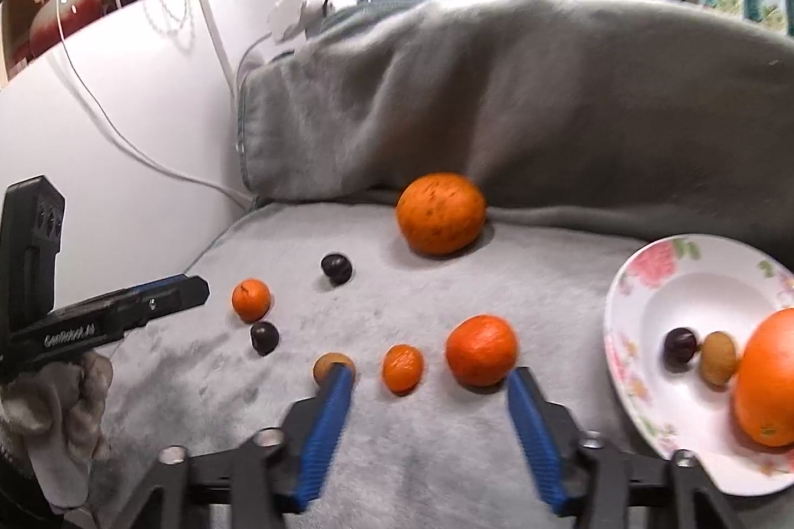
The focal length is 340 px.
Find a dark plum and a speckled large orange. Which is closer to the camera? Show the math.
Dark plum: at (680, 346), depth ≈ 14.5 cm
Speckled large orange: at (441, 213), depth ≈ 25.1 cm
Depths: 14.5 < 25.1
Closer to the camera: dark plum
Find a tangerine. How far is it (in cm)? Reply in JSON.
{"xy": [481, 350], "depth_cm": 17.0}
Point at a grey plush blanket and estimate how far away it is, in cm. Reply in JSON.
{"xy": [435, 490], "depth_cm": 14.6}
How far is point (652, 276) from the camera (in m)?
0.183
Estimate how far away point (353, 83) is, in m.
0.270
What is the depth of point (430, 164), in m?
0.315
